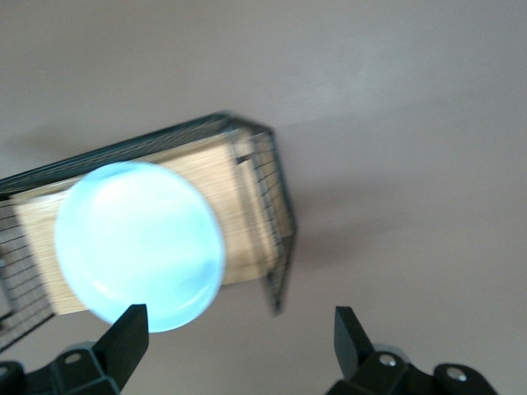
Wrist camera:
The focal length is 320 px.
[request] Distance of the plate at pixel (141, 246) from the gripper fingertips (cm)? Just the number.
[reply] 22.2
